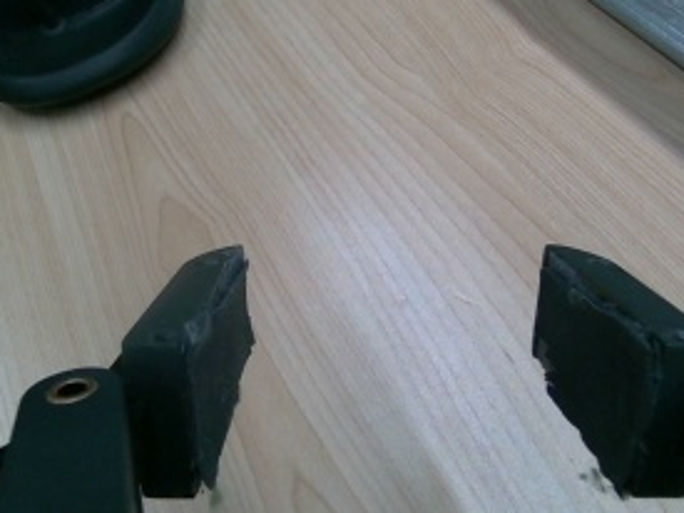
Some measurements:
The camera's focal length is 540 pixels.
Q1. closer to camera: the point at (332, 451) or the point at (175, 150)?
A1. The point at (332, 451) is closer to the camera.

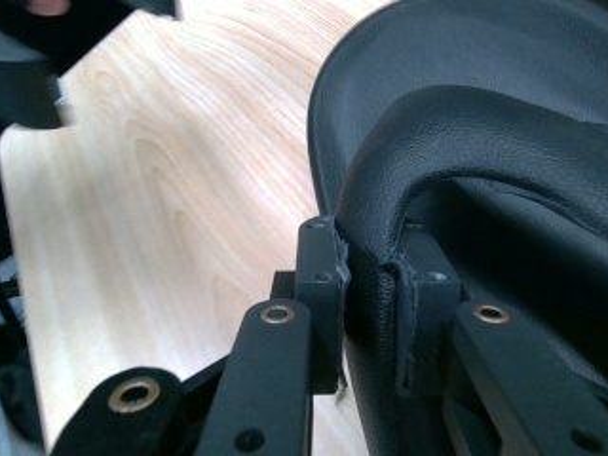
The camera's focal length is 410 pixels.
Q2. closer to camera: the point at (139, 189) or the point at (192, 303)?
A2. The point at (192, 303) is closer to the camera.

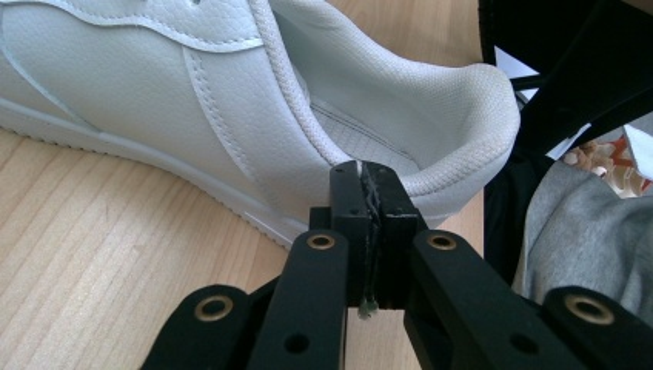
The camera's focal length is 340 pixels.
Q3. closer to camera: the point at (168, 56) or the point at (25, 290)?
A3. The point at (168, 56) is closer to the camera.

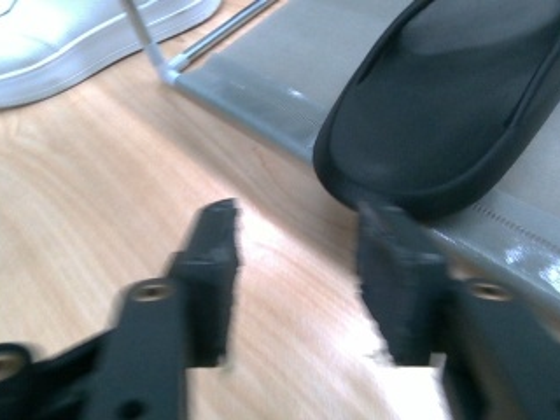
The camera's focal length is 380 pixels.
Q4. closer to camera: the point at (475, 181) or the point at (340, 261)?
A4. The point at (475, 181) is closer to the camera.

